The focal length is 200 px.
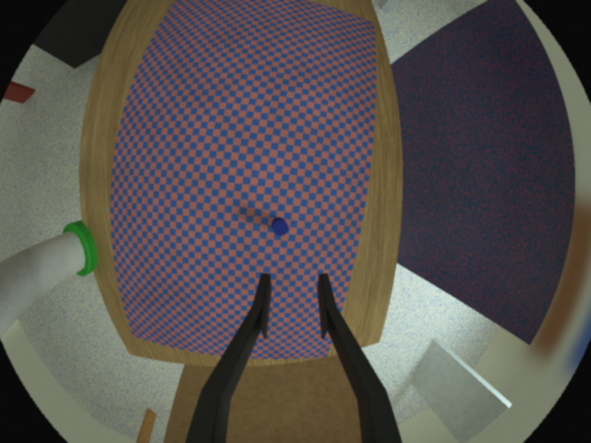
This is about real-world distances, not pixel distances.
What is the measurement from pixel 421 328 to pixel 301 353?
1.645 metres

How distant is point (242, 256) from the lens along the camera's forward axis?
0.789 feet

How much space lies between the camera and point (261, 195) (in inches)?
9.13

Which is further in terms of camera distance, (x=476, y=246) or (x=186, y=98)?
(x=476, y=246)

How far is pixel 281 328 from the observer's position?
0.270 meters

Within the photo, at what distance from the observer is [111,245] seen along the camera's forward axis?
20.2 cm

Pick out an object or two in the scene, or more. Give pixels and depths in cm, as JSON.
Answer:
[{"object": "cap", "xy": [279, 226], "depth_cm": 21.7}]

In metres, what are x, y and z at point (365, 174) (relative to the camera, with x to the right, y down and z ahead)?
(0.094, -0.063, 0.251)

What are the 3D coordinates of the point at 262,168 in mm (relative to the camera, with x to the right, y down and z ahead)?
(-39, -63, 227)

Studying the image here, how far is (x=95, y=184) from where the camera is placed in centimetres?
18.2

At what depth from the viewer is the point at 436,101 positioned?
16.93 inches

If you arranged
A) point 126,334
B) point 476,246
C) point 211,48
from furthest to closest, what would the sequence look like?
point 476,246 → point 126,334 → point 211,48

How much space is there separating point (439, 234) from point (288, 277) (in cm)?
52.8

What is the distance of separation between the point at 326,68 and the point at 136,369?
2094 mm

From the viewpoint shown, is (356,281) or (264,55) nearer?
(264,55)

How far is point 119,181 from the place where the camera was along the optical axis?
0.191 metres

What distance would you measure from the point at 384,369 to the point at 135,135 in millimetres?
2137

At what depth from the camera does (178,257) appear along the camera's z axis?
0.739ft
